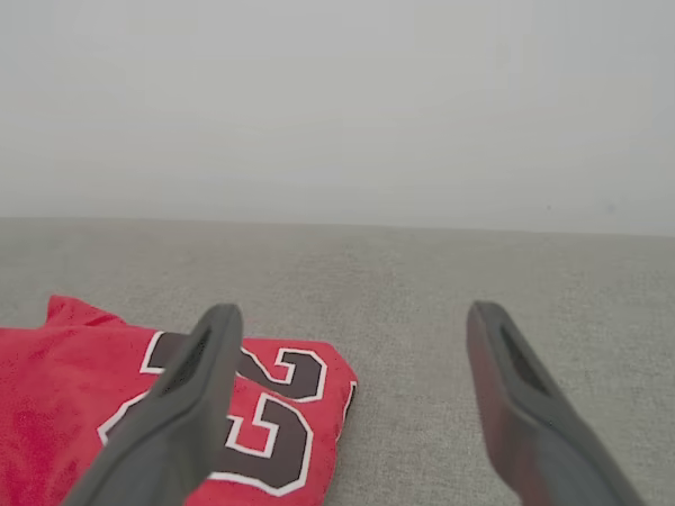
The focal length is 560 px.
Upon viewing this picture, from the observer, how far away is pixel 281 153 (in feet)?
2.190

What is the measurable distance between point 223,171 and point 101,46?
202 mm

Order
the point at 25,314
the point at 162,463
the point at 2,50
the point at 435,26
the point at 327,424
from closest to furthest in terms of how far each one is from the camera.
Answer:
the point at 162,463
the point at 327,424
the point at 25,314
the point at 435,26
the point at 2,50

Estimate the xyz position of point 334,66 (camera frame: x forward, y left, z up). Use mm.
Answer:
(600, 3, 203)

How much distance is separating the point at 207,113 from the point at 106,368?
46.6 cm

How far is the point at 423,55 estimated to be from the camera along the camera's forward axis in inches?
22.58

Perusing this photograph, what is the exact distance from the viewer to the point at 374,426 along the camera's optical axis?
278 mm

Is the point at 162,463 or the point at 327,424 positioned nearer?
the point at 162,463

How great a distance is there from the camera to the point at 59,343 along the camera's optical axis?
26.2 centimetres

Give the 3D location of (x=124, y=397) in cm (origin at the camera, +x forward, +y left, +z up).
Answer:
(24.0, 9.0, -6.1)

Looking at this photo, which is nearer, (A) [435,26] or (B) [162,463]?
(B) [162,463]

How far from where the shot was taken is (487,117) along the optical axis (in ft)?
1.949

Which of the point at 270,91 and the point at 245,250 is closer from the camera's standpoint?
the point at 245,250

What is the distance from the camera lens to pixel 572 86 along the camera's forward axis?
22.02 inches

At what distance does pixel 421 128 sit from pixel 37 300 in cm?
41.3

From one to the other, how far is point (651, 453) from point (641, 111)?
1.379ft

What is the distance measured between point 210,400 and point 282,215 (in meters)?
0.632

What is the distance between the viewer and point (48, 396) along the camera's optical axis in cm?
24.0

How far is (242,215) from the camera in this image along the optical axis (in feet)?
2.391

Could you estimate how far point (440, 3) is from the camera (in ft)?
1.781

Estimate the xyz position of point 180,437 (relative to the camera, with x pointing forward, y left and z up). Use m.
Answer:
(0.080, 0.022, -0.026)

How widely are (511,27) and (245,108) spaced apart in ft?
1.000

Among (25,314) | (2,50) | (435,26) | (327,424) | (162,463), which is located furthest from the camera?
(2,50)
